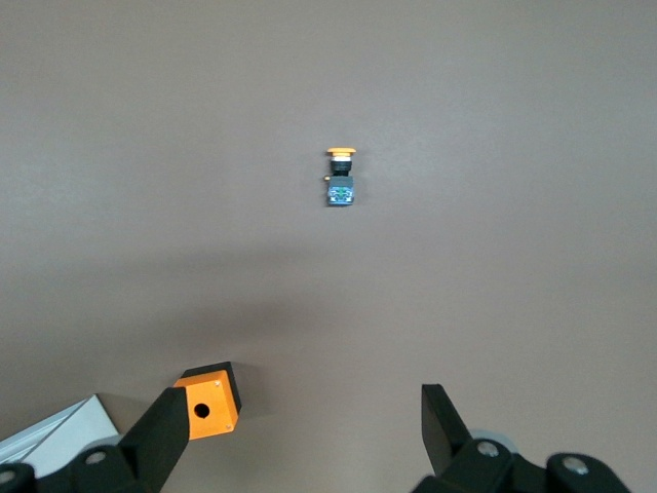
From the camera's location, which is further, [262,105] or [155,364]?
[155,364]

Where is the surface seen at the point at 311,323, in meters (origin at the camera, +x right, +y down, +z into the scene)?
(-0.029, 0.111, 0.590)

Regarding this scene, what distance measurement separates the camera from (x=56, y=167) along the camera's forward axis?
553mm

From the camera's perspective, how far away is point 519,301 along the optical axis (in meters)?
0.591

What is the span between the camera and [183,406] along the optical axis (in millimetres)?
144

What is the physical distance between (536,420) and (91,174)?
76.0 centimetres

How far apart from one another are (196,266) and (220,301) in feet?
0.201

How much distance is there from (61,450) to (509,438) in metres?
0.634

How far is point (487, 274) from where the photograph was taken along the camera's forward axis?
585 mm

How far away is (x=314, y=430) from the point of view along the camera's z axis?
614 millimetres

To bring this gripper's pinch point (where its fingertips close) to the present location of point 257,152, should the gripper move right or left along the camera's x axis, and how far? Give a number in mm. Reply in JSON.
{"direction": "left", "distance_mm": 92}

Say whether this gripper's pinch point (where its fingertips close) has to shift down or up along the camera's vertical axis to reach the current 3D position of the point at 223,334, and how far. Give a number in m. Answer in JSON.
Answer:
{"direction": "down", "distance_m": 0.068}

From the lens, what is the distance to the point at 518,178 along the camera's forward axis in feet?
1.860

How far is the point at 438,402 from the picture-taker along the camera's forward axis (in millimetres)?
132

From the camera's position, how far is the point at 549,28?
1.769 ft

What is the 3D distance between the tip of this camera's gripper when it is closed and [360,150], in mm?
444

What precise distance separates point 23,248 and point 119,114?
0.239 metres

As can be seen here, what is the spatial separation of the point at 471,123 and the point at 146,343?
1.870 ft

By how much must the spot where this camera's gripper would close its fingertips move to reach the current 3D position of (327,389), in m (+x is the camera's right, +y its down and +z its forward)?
(0.006, 0.156, 0.441)

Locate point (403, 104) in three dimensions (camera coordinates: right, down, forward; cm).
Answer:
(10.1, -20.0, 55.0)

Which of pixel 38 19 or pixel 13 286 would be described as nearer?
pixel 38 19

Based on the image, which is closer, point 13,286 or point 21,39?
point 21,39

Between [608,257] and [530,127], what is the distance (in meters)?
0.227

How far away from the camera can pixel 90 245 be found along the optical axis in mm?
568

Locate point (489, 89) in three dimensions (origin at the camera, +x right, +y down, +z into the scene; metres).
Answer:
(0.220, -0.220, 0.549)
